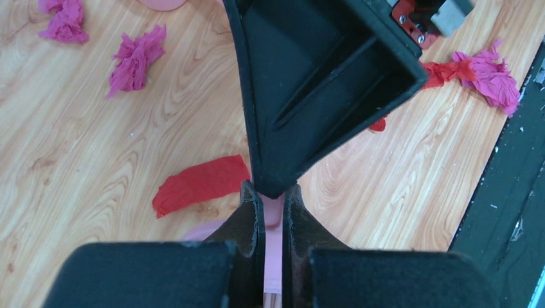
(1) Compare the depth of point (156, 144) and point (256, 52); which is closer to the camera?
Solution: Should be point (256, 52).
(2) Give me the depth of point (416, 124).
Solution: It's about 0.340m away.
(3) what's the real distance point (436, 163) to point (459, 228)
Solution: Around 0.085m, point to point.
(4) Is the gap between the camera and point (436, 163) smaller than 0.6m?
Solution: yes
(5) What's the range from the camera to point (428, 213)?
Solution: Estimated at 0.337m.
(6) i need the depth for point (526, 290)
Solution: About 0.335m from the camera.
